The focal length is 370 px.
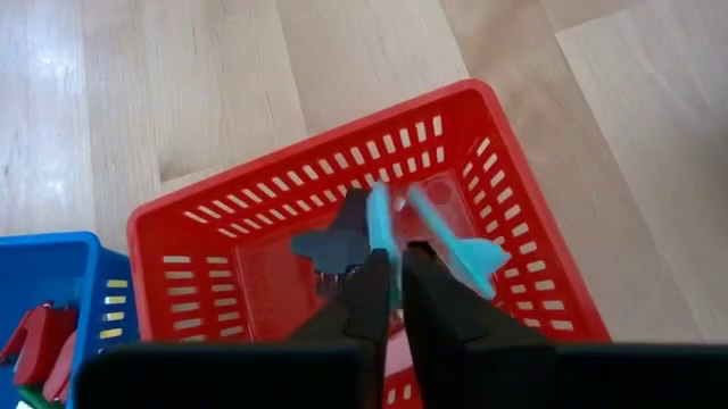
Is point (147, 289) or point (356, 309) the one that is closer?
point (356, 309)

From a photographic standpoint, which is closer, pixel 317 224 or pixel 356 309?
pixel 356 309

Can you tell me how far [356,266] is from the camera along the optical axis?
0.457 feet

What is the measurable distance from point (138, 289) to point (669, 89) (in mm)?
246

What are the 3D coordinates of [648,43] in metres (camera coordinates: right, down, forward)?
(0.140, -0.078, 0.179)

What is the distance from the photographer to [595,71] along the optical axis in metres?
0.181

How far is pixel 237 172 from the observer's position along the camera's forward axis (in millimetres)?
142

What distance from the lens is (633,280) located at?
15.7cm

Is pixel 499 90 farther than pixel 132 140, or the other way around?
pixel 132 140

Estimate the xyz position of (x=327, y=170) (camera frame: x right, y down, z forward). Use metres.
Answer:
(-0.015, -0.014, 0.160)

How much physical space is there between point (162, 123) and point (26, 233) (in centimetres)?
10.9

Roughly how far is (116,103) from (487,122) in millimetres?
232

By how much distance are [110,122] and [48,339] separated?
0.427 feet

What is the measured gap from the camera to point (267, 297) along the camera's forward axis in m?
0.186

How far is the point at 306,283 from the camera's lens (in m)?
0.184

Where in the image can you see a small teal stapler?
[455,243]

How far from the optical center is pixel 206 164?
0.213 m

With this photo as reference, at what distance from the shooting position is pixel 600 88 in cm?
17.9
